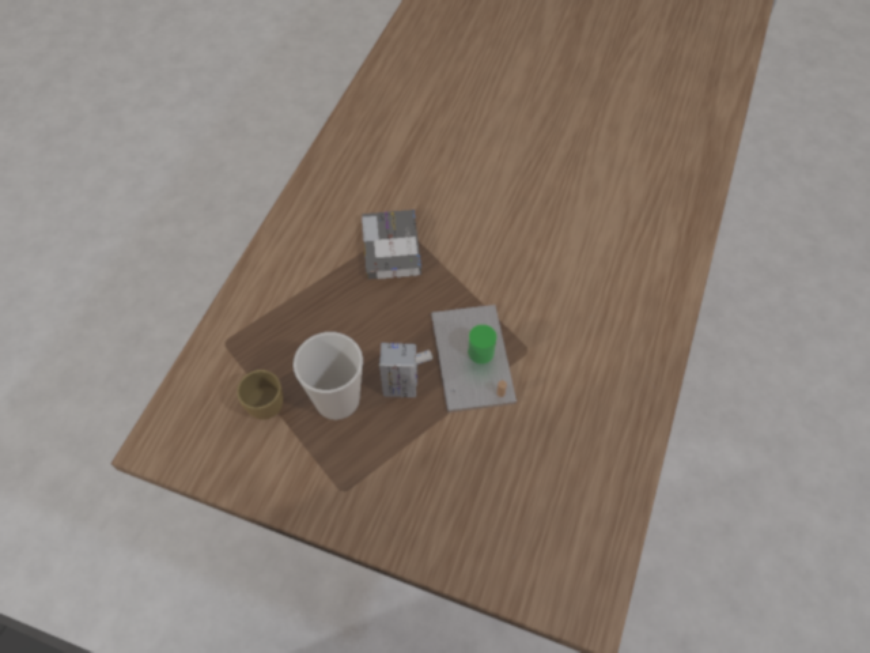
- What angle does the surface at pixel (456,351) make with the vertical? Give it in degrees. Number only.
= 90
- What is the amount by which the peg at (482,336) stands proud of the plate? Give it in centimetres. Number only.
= 5
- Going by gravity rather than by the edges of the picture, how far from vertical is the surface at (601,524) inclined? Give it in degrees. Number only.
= 90
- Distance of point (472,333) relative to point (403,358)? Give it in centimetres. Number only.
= 12
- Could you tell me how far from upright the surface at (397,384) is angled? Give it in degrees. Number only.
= 0
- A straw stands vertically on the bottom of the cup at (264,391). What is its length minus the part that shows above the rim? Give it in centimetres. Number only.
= 4
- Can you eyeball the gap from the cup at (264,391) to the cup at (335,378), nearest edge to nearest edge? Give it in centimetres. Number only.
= 4
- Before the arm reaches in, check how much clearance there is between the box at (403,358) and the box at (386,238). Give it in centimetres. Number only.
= 17
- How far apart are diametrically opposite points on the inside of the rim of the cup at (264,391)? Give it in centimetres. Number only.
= 5
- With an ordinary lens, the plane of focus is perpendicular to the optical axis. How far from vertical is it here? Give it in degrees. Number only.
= 59
